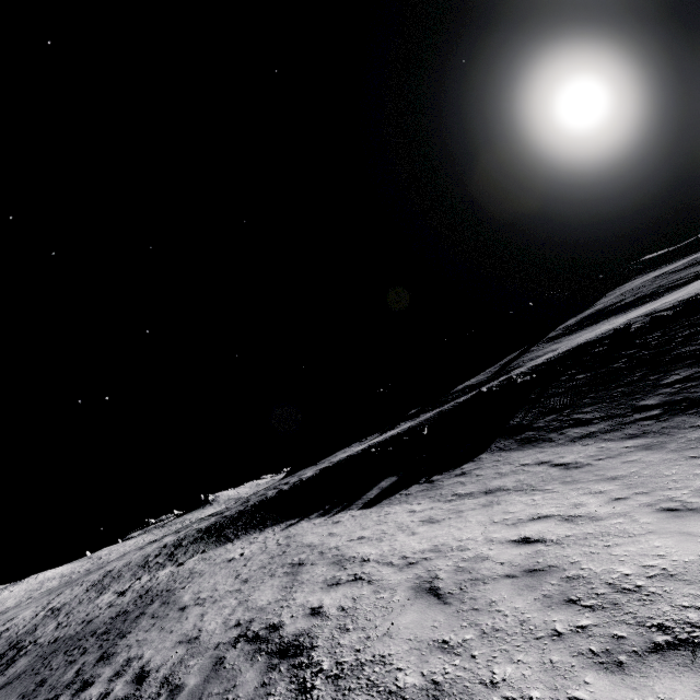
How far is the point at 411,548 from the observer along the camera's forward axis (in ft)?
26.3

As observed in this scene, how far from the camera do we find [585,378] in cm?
1625

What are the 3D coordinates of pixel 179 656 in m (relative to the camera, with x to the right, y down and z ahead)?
(-3.61, 6.51, 7.43)

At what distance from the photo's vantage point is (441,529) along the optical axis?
8.54 m

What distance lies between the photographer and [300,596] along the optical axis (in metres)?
7.85

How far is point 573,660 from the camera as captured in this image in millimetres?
3316

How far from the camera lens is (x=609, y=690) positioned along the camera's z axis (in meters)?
2.88

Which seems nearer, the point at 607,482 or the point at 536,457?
the point at 607,482

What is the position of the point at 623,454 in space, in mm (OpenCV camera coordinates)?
(6813, 2597, 8703)

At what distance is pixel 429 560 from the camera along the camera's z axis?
6.97 meters

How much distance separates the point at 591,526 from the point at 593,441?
5.70 metres

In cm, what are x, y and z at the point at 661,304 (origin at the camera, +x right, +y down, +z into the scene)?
(2014, -294, 2266)

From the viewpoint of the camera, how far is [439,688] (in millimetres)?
3635

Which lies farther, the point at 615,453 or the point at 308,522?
the point at 308,522

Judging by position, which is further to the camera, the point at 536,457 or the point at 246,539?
the point at 246,539

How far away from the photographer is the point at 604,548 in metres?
4.99

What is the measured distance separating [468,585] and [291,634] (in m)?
3.30

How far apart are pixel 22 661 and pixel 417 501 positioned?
18.4m

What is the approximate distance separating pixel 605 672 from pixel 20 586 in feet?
370

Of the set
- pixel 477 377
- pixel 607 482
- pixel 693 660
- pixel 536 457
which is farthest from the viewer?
pixel 477 377

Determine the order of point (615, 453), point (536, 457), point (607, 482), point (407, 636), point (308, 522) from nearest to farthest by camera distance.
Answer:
point (407, 636), point (607, 482), point (615, 453), point (536, 457), point (308, 522)

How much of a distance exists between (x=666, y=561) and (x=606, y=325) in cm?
3302

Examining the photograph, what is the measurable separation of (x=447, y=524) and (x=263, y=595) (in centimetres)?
508
